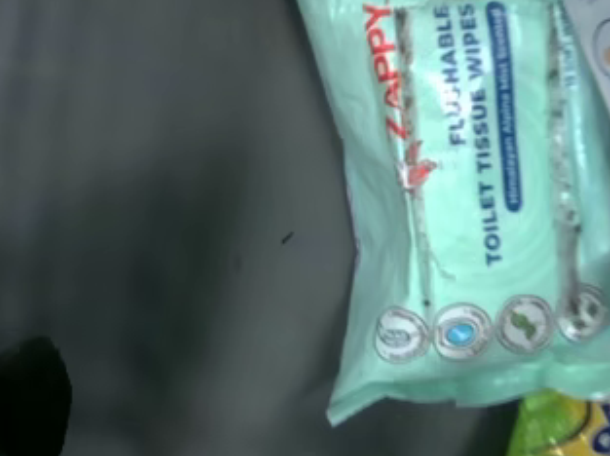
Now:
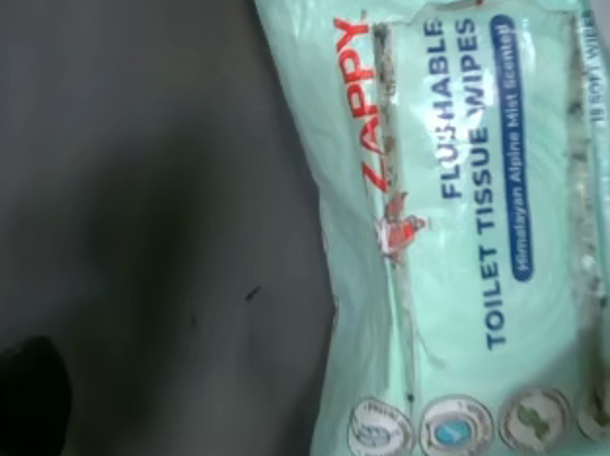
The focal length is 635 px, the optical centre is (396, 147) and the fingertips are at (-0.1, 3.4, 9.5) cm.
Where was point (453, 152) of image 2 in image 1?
[458, 108]
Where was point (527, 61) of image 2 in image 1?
[515, 37]
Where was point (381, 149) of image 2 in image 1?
[401, 106]
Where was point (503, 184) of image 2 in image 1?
[498, 134]
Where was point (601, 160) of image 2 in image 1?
[574, 117]
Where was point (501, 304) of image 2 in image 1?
[497, 229]
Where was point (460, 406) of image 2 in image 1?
[466, 312]
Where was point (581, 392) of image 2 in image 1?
[561, 301]
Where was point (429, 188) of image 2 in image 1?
[440, 137]
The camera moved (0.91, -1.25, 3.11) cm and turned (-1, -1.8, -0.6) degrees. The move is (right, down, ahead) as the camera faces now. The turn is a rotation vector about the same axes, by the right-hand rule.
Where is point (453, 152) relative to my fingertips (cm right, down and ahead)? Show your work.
Match in image 1: (458, 108)
Lens distortion: small
Without the rotation = (458, 108) rotated by (1, 1.8, 0.6) degrees = (479, 97)
Parallax in y = 97 - 152 = -55 px
Pixels from centre = 97 - 147 = -50 px
Depth = (focal length * move down - pixels from centre * move ahead) / parallax = (635 * (-1.25) - (-50) * 3.11) / (-55) = (-793.75 - (-155.5)) / (-55) = -638.25 / (-55) = 11.6 cm
Right of the camera = (x - centre x) * depth / focal length = (453 - 396) * 11.6 / 635 = 1.0 cm
Down from the camera = (y - centre y) * depth / focal length = (152 - 147) * 11.6 / 635 = 0.1 cm
Offset = (right, down, depth) - fingertips = (1.0, 0.1, 11.6) - (-0.1, 3.4, 9.5) = (1.1, -3.3, 2.1) cm
Between the fingers? no
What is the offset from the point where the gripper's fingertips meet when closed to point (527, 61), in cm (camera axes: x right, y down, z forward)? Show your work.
Match in image 1: (515, 37)
Lens distortion: small
Without the rotation = (515, 37) rotated by (1, 1.8, 0.6) degrees = (537, 26)
Parallax in y = 26 - 61 = -35 px
Pixels from centre = 26 - 147 = -121 px
Depth = (focal length * move down - pixels from centre * move ahead) / parallax = (635 * (-1.25) - (-121) * 3.11) / (-35) = (-793.75 - (-376.31)) / (-35) = -417.44 / (-35) = 11.9 cm
Right of the camera = (x - centre x) * depth / focal length = (527 - 396) * 11.9 / 635 = 2.5 cm
Down from the camera = (y - centre y) * depth / focal length = (61 - 147) * 11.9 / 635 = -1.6 cm
Offset = (right, down, depth) - fingertips = (2.5, -1.6, 11.9) - (-0.1, 3.4, 9.5) = (2.6, -5.0, 2.4) cm
Between the fingers? no
